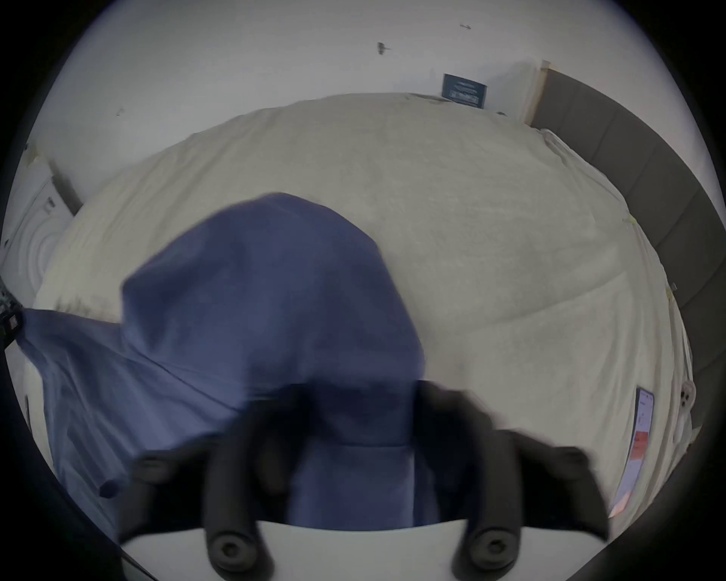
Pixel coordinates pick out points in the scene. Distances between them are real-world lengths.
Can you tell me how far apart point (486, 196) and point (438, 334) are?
163 millimetres

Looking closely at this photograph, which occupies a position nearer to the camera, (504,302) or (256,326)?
(504,302)

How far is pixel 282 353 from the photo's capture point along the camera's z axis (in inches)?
6.22

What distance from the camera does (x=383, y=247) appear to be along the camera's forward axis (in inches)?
5.88

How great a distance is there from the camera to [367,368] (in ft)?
0.484

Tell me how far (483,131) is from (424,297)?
42.4 centimetres

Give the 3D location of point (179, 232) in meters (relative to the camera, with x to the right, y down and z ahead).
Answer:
(-0.187, -0.060, 0.161)

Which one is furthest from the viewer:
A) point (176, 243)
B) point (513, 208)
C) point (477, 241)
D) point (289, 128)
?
point (289, 128)

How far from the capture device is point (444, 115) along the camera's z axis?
1.134 ft

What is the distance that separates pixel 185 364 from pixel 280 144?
300 mm

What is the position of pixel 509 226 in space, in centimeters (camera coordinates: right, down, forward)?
(13.6, -6.0, 16.6)

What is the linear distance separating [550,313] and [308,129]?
39.3 centimetres

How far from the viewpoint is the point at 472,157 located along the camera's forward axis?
23.3cm

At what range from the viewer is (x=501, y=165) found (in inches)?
9.07

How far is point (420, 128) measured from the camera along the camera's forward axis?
0.282 m

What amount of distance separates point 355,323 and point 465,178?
7.65 inches

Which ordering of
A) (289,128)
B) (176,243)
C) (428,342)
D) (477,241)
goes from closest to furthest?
(428,342) → (477,241) → (176,243) → (289,128)

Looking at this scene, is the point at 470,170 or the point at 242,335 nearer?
the point at 242,335

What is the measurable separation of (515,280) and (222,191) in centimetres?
29.7

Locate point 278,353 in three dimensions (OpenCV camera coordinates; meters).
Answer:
(-0.068, 0.049, 0.158)

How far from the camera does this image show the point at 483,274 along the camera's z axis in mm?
140

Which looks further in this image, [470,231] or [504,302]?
[470,231]

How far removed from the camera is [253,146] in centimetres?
25.2
